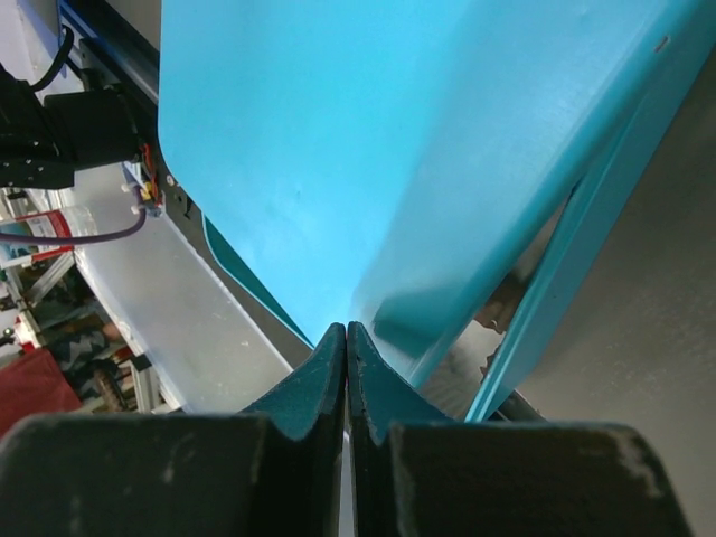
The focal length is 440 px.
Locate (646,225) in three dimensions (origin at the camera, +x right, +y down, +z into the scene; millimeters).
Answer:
(97, -16, 146)

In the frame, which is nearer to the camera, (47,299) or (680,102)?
(680,102)

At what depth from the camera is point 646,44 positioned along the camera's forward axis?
76mm

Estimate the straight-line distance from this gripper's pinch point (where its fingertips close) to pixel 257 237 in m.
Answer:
0.063

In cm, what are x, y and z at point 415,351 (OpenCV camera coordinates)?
(1.8, 2.4, 13.5)

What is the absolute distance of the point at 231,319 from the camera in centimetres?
42.0

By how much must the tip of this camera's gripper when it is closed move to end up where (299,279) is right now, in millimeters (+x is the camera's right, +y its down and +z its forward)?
(-19, -17, 22)

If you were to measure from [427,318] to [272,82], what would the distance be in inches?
3.66

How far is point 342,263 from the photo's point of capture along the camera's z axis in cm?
14.9

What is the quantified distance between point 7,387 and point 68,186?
2.750m

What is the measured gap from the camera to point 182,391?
65.2 centimetres

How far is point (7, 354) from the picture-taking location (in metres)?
2.625

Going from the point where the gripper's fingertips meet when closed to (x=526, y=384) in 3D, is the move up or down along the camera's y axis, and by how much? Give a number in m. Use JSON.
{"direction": "down", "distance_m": 0.033}

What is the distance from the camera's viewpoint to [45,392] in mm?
2494

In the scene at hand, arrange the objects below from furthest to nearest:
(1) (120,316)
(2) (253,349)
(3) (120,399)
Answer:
(3) (120,399), (1) (120,316), (2) (253,349)

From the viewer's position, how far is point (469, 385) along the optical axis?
0.224m

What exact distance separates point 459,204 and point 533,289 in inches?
1.24

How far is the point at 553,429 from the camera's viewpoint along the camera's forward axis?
3.3 centimetres

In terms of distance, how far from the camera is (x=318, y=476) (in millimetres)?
49

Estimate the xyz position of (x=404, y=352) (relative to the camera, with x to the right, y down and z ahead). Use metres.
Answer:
(0.015, 0.025, 0.137)

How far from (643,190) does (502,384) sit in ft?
0.259

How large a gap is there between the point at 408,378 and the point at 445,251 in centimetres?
4.6

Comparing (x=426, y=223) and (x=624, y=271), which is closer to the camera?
(x=426, y=223)

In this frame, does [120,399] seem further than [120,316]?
Yes

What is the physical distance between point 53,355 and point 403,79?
3.275m

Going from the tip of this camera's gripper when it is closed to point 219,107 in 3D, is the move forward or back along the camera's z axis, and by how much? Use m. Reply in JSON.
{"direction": "forward", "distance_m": 0.025}

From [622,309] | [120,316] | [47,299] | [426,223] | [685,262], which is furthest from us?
[47,299]
